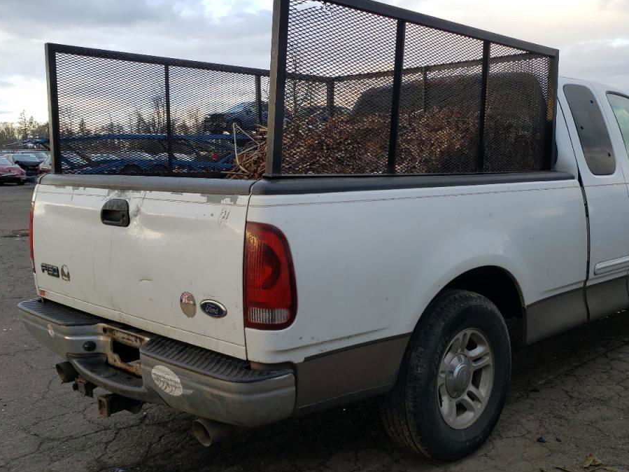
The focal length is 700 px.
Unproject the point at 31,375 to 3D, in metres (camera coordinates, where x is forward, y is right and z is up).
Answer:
(5.10, -2.02, -1.00)

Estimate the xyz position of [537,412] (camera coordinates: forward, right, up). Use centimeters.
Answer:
(415, 136, -107)

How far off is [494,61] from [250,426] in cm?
241

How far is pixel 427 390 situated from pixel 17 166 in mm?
35509

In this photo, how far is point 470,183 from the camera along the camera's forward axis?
353 centimetres

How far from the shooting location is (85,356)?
355cm

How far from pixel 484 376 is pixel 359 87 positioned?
1.63 metres

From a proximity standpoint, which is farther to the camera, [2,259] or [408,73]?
[2,259]

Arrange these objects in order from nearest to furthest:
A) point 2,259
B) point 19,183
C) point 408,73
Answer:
point 408,73
point 2,259
point 19,183

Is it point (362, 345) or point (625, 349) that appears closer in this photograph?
point (362, 345)

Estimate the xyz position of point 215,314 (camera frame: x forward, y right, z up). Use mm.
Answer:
(2860, -400, -321)

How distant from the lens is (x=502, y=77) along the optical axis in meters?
3.95

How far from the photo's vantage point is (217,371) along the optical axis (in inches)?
110

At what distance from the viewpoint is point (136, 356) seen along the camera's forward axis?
3.53 m

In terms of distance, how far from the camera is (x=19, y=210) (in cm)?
1928

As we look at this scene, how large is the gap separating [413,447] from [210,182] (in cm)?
158

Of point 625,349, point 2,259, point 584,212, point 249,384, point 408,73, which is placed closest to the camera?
point 249,384

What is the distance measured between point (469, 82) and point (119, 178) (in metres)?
1.90

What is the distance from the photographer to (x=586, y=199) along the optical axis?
430 centimetres

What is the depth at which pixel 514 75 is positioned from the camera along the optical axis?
160 inches

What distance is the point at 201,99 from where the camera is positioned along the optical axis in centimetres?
521

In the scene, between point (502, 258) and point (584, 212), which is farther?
point (584, 212)

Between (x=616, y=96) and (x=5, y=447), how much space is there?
15.3ft
